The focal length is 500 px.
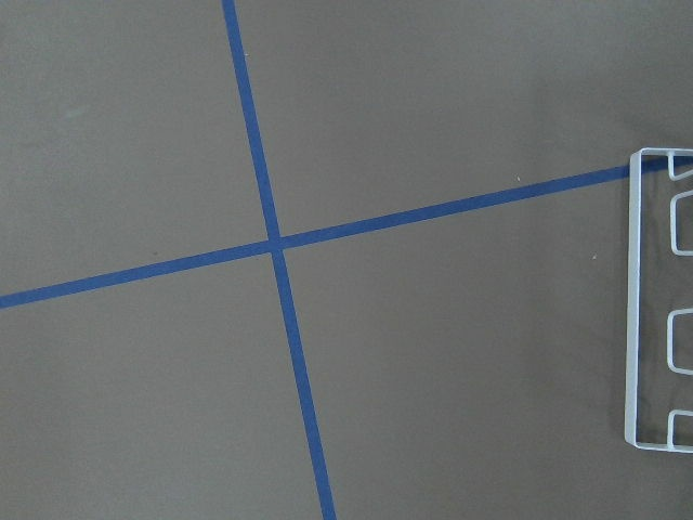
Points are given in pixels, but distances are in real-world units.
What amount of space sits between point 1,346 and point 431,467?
14.07 inches

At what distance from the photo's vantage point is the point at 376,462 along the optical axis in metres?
0.392

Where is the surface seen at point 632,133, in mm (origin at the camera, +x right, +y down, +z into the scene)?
(229, -103, 401)

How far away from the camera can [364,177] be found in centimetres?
40.4

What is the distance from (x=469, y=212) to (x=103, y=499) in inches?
14.51

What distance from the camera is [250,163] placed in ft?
1.337

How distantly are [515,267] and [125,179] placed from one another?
32.3 centimetres

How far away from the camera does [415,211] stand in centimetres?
40.2

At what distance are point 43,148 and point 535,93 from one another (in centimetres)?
40.4

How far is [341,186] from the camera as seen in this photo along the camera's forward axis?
404 mm

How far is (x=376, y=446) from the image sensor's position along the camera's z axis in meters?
0.393

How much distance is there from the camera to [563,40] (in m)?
0.407

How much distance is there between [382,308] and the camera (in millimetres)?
398

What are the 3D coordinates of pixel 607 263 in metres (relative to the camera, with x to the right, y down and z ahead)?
(0.206, 0.001, 0.395)

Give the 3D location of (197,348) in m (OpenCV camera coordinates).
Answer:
(-0.119, 0.069, 0.400)

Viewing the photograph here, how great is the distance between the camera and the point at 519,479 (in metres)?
0.388

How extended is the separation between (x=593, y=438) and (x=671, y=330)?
0.338 ft

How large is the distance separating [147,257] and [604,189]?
369 millimetres
